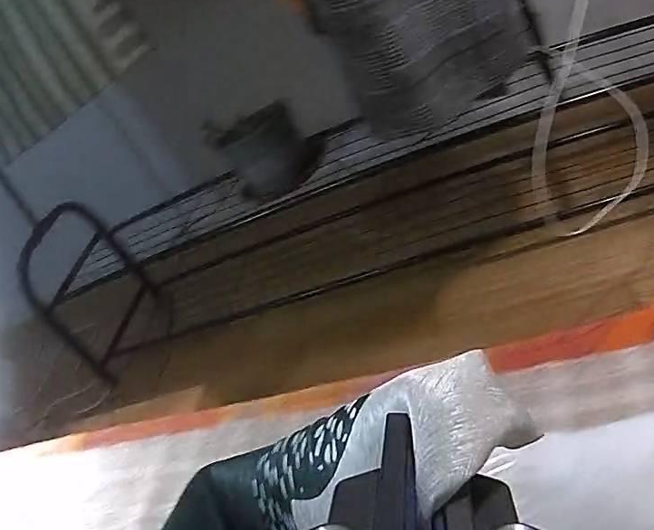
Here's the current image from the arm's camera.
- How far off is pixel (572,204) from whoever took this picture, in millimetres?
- 894 millimetres.
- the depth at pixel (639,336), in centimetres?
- 29.9 centimetres.
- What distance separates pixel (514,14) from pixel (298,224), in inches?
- 29.7 inches.
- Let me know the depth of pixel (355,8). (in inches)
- 21.4 inches.
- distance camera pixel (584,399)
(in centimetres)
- 28.8 centimetres.
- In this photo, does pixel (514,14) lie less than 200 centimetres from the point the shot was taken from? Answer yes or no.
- Yes.
